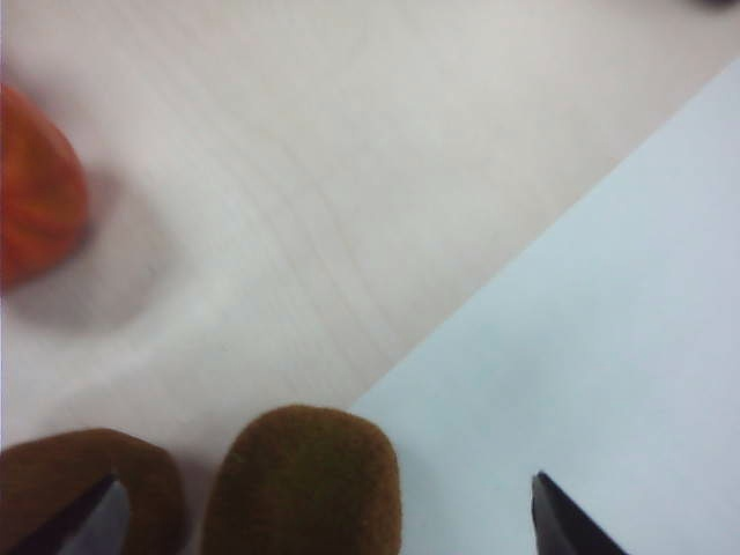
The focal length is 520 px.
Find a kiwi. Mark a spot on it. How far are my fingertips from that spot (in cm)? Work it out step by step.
Where the fingertips would meet: at (327, 480), depth ≈ 9.6 cm
Kiwi: at (306, 486), depth ≈ 14.4 cm
Forward = object depth - fingertip depth = 14.4 - 9.6 = 4.8 cm
Right of the fingertips ≈ -1.0 cm
Down from the fingertips ≈ 2.0 cm
Distance = sqrt(forward^2 + right^2 + down^2) = sqrt(4.8^2 + (-1.0)^2 + 2.0^2) = 5.3 cm
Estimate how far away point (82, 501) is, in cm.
8.3
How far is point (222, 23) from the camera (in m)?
0.244
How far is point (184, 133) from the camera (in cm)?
23.0
